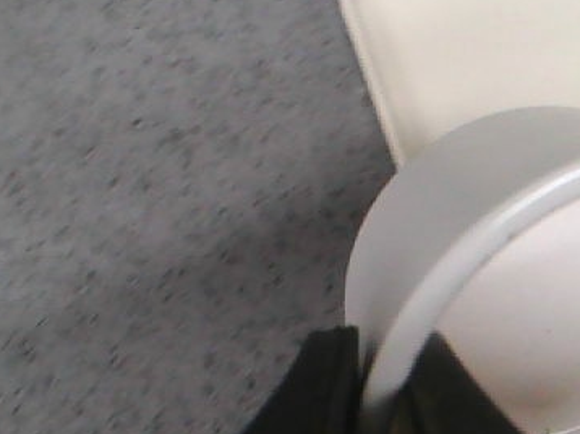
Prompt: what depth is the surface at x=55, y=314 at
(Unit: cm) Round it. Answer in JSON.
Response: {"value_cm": 32}

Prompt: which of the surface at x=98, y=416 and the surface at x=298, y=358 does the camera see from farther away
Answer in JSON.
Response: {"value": "surface at x=98, y=416"}

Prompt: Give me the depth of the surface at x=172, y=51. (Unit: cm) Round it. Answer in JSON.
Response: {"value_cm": 34}

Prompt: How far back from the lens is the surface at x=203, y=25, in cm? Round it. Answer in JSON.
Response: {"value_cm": 34}

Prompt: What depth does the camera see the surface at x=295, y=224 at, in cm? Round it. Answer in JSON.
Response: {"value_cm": 32}

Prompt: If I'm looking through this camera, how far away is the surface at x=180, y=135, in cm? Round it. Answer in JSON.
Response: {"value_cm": 33}

